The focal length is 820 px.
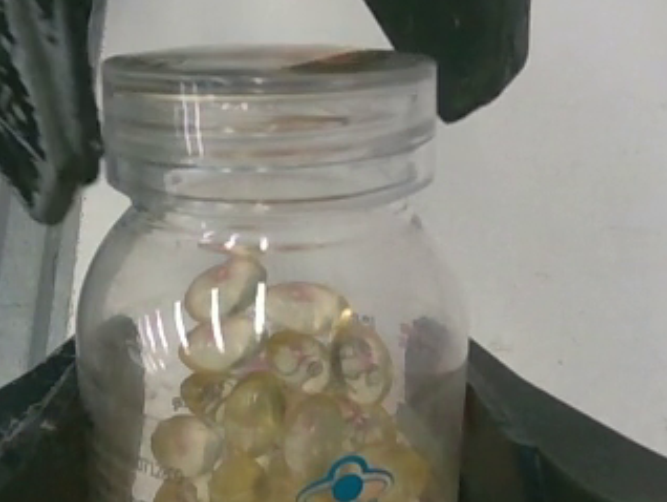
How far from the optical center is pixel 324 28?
46.4 centimetres

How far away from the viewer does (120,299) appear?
94 millimetres

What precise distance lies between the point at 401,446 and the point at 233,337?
0.078 feet

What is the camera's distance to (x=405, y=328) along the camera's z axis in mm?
94

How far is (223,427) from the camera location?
3.53 inches

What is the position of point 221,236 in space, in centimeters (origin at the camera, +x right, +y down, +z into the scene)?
(-1.2, -0.2, 8.7)

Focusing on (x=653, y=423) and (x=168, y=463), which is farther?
(x=653, y=423)

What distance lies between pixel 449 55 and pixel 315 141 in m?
0.056

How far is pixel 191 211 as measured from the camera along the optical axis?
0.282ft

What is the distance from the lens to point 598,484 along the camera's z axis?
0.251 ft

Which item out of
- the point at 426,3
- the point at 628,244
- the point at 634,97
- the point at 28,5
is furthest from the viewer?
the point at 634,97

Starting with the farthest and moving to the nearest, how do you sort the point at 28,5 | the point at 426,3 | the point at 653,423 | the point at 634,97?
the point at 634,97, the point at 653,423, the point at 426,3, the point at 28,5

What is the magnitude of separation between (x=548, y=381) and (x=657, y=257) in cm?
8.3

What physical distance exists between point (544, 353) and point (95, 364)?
0.994 ft

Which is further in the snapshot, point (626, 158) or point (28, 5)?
point (626, 158)

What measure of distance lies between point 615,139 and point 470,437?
1.147ft

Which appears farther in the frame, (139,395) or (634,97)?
(634,97)

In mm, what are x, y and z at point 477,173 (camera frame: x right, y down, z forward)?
(72, -39, 417)

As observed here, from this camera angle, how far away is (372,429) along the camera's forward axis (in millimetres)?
92

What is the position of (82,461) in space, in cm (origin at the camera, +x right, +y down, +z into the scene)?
(-3.3, 2.7, 10.6)

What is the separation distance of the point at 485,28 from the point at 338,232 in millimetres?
53

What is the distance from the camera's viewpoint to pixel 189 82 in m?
0.081

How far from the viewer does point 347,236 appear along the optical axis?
3.51 inches
